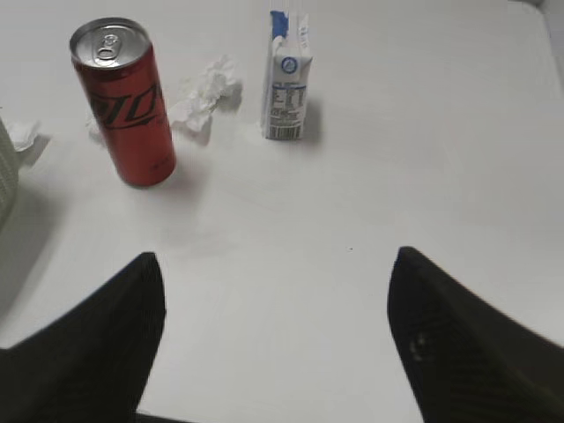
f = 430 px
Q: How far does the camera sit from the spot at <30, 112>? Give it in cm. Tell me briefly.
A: The distance from the camera to the spot at <30, 112> is 43.6cm.
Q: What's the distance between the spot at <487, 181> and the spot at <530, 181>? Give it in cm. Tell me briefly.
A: Between the spot at <487, 181> and the spot at <530, 181>, the distance is 4.4cm.
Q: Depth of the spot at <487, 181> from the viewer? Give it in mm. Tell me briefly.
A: Relative to the camera, the spot at <487, 181> sits at a depth of 430mm.
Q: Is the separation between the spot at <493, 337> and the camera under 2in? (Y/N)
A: N.
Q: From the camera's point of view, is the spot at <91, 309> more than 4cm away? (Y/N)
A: Y.
